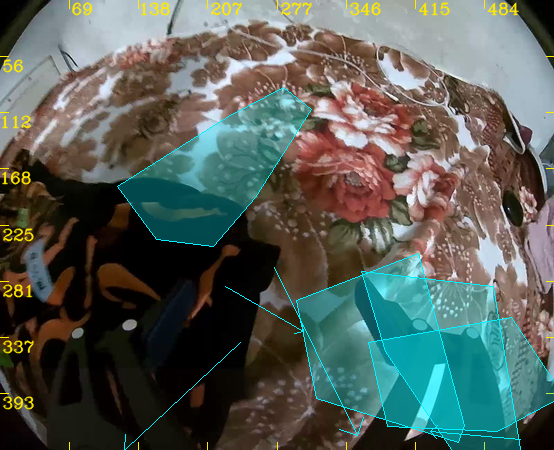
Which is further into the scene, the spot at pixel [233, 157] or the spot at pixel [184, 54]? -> That's the spot at pixel [184, 54].
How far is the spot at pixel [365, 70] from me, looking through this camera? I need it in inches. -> Depth: 13.0 in.
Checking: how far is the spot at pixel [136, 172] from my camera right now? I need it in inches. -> The spot at pixel [136, 172] sits about 8.8 in away.
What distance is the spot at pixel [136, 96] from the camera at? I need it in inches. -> Close to 12.5 in.
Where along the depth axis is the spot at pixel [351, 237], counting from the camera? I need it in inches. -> Roughly 8.1 in from the viewpoint.
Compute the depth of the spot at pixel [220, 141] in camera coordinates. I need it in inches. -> Around 9.5 in.
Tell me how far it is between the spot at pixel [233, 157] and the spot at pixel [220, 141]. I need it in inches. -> I get 1.3 in.
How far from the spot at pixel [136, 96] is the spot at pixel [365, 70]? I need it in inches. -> Straight line: 19.2 in.
